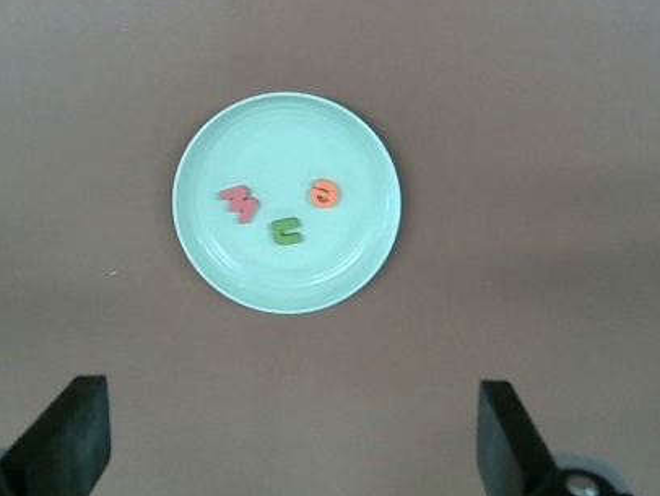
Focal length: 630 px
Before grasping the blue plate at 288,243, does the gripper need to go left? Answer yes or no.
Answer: yes
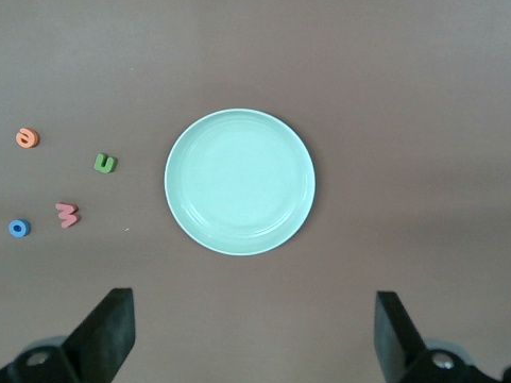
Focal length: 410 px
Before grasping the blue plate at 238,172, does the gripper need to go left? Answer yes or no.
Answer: yes
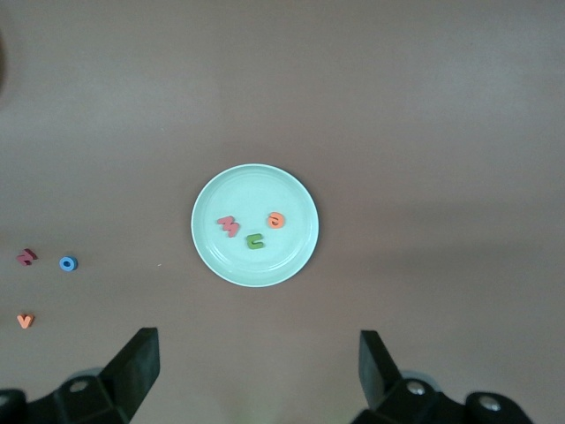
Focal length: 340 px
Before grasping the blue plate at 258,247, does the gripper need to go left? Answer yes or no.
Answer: yes
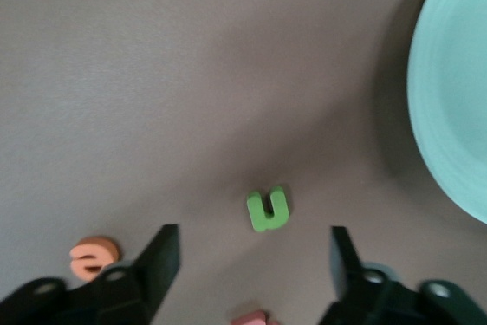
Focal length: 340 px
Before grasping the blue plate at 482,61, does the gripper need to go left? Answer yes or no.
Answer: no
